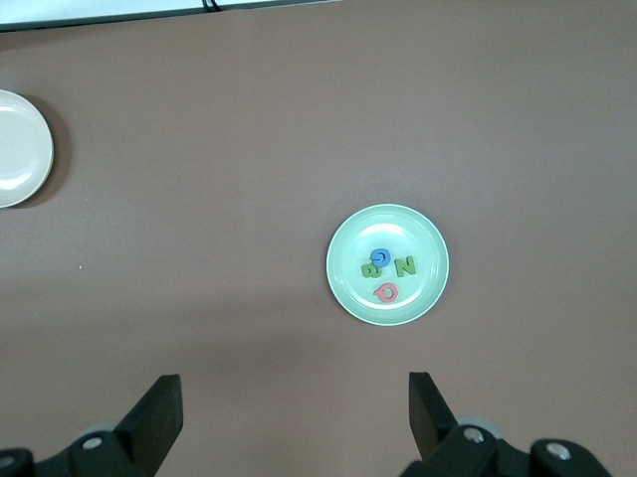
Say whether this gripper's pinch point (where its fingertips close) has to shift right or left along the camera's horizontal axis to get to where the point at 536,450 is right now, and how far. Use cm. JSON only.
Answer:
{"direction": "right", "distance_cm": 6.5}

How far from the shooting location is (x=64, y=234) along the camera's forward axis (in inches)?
26.26

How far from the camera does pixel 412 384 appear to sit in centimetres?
14.3

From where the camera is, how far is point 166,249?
2.168 feet

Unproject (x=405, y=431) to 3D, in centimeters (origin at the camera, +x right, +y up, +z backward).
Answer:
(14.4, -32.6, -65.1)

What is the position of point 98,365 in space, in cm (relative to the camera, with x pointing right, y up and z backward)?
(-38.9, -21.9, -66.7)

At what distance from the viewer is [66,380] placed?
2.196 feet

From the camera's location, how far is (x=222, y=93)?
656mm

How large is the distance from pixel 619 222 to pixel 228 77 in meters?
0.70

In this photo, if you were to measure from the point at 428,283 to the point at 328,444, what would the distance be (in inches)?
12.74

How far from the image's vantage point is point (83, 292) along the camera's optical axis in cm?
66.7

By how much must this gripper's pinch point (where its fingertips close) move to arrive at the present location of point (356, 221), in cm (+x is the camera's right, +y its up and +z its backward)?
(7.0, 9.1, -47.3)

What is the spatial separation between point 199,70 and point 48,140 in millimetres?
285

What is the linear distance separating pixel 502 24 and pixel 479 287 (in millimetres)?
444

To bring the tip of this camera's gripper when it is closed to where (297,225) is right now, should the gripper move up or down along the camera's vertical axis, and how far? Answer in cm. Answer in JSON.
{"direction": "up", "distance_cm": 8.5}

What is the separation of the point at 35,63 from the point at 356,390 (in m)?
0.79

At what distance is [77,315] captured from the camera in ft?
2.19

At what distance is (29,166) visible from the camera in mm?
658

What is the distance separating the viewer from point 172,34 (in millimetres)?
658

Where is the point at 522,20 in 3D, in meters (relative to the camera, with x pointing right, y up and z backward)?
(0.337, 0.369, -0.639)

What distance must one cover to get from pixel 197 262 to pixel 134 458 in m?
0.57

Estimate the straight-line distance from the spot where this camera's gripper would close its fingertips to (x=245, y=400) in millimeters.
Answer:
554
